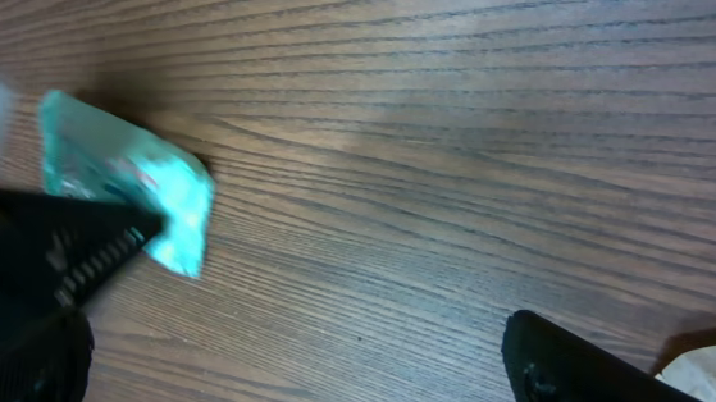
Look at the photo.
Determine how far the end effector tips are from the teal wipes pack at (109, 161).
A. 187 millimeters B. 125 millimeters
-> A
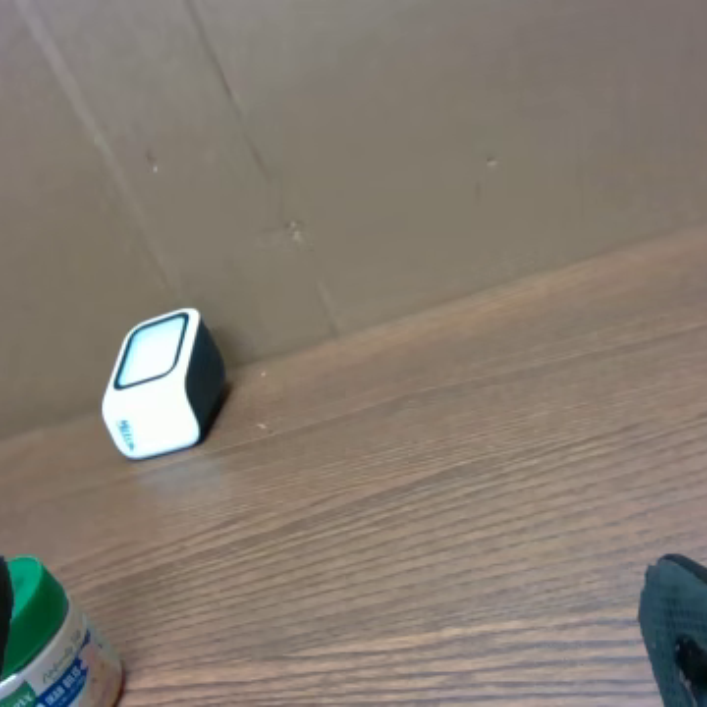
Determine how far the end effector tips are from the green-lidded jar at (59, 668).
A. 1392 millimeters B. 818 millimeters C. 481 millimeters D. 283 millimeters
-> D
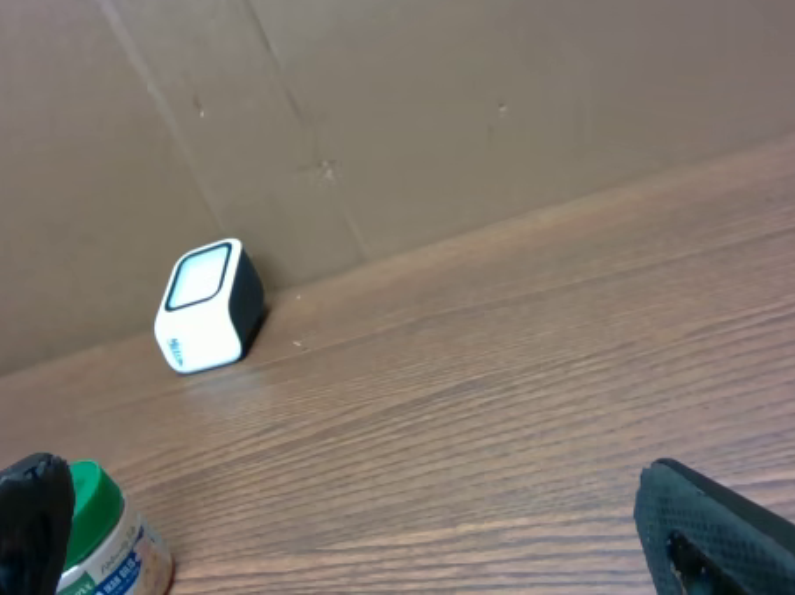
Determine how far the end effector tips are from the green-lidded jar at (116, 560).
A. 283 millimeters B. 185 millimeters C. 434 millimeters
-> A
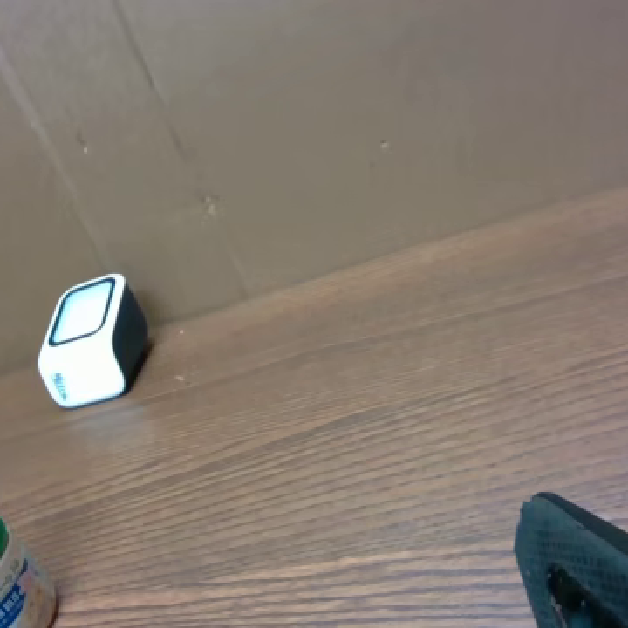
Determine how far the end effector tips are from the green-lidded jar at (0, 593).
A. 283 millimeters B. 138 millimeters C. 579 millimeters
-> A
